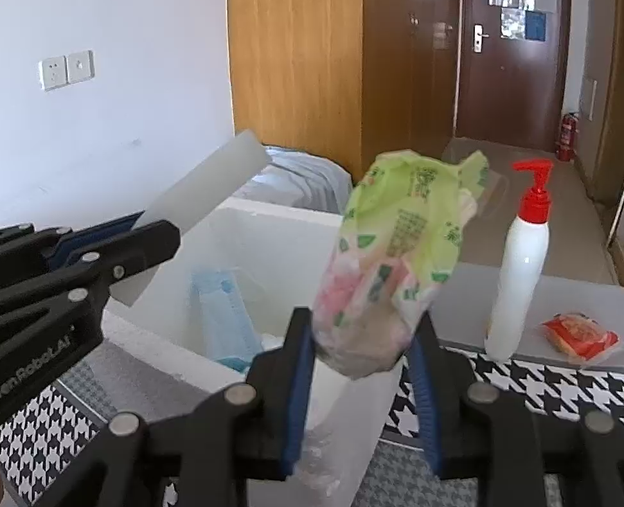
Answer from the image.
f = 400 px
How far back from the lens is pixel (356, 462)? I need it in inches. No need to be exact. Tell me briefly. Seen from the camera, pixel (356, 462) lies at a depth of 9 inches.
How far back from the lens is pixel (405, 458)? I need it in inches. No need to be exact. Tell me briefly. Seen from the camera, pixel (405, 458) lies at a depth of 11 inches.
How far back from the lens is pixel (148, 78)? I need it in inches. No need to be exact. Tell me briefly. Seen from the camera, pixel (148, 78) lies at a depth of 45 inches.
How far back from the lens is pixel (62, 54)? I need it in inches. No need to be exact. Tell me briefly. Seen from the camera, pixel (62, 54) lies at a depth of 32 inches.
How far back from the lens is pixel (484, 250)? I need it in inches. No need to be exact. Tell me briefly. Seen from the camera, pixel (484, 250) lies at a depth of 72 inches.
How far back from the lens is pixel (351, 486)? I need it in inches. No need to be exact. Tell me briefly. Seen from the camera, pixel (351, 486) lies at a depth of 9 inches.
